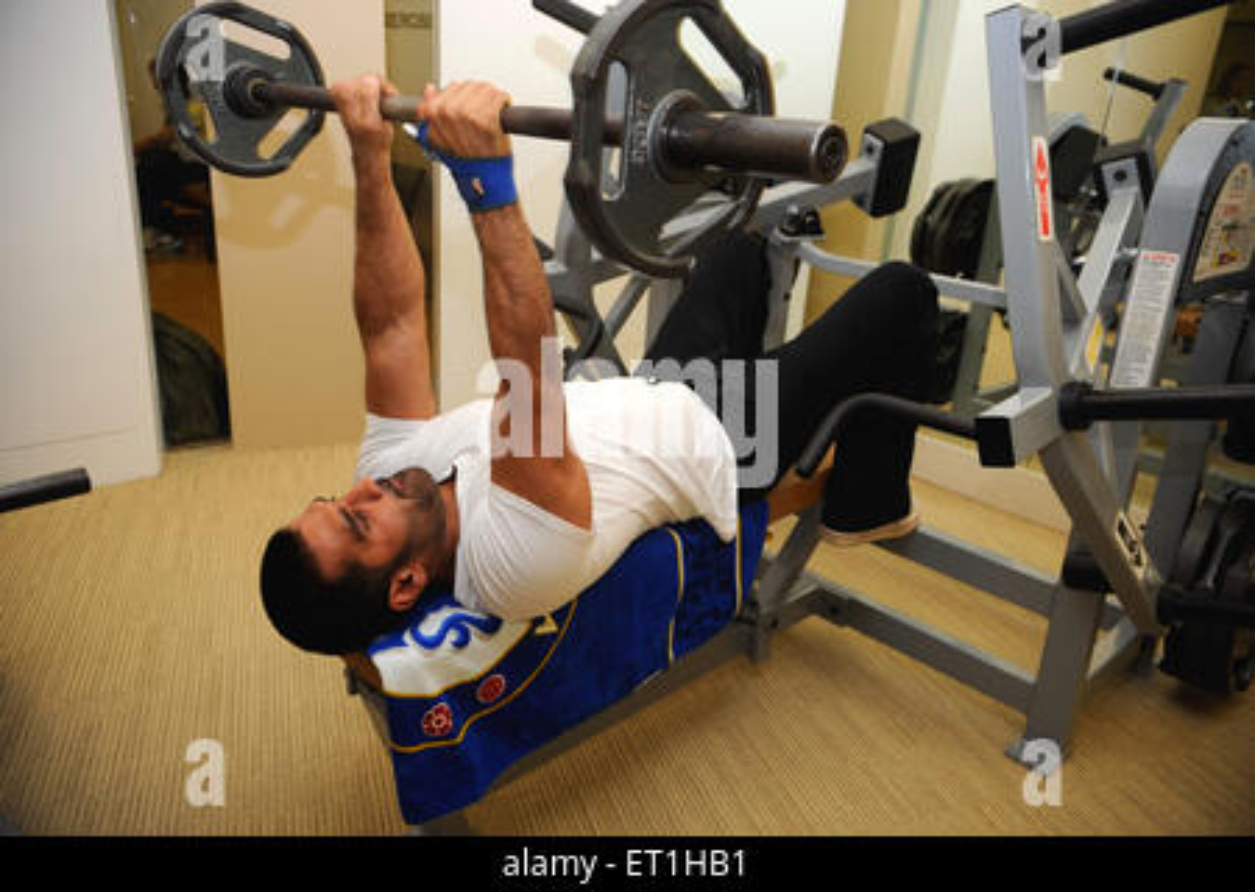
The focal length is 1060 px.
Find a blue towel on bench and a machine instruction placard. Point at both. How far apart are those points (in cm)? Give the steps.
Blue towel on bench: at (550, 662), depth ≈ 173.0 cm
Machine instruction placard: at (1144, 319), depth ≈ 187.4 cm
Offset in the image plane ≈ 119.2 cm
Depth offset = 187.4 − 173.0 = 14.4 cm
Total distance = √(offset in the image plane² + depth offset²) = √(119.2² + 14.4²) = 120.1 cm
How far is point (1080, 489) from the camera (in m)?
1.74
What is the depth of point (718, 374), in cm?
210.4
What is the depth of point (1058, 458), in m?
1.70
